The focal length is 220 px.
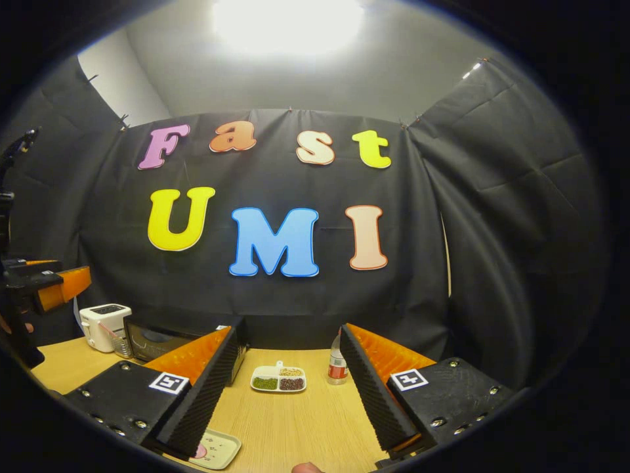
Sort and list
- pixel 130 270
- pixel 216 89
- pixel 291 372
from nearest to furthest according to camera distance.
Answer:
pixel 291 372 → pixel 130 270 → pixel 216 89

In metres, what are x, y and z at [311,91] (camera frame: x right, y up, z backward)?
(0.028, 1.552, -1.547)

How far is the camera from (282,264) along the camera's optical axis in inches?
29.12

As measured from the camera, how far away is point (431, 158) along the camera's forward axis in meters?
0.897

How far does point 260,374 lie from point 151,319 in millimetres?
366

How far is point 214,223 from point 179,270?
26.0 cm

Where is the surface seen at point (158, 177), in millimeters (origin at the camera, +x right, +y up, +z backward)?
(-720, 324, -748)

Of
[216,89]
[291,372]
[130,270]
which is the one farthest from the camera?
[216,89]

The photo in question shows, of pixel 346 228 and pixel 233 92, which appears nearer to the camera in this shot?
pixel 346 228

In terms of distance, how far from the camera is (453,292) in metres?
0.748

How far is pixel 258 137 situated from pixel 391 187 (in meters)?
0.669

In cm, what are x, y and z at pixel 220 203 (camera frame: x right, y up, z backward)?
(-37.1, 14.9, -76.1)

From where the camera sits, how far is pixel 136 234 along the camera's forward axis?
67.4cm

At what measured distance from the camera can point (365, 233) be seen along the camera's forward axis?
2.650 feet

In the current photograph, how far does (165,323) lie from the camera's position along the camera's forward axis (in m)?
0.411

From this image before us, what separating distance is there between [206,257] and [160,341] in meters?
0.410

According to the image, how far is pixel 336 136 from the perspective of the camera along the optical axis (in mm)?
933

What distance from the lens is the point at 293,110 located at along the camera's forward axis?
3.164 ft

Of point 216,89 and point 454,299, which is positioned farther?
point 216,89

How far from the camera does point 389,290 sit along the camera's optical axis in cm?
76.9

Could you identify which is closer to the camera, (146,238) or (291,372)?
(291,372)

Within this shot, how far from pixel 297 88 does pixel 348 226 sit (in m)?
1.708

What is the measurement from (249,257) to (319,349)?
0.476 metres
